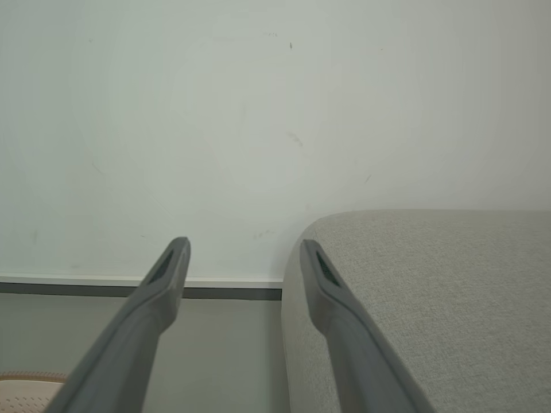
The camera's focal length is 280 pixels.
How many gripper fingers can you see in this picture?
There are two gripper fingers in view.
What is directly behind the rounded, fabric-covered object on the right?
a plain white wall
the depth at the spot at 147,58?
50 centimeters
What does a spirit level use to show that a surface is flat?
a bubble in liquid
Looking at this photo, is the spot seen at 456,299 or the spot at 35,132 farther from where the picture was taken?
the spot at 35,132
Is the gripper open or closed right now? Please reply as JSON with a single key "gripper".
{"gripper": "open"}
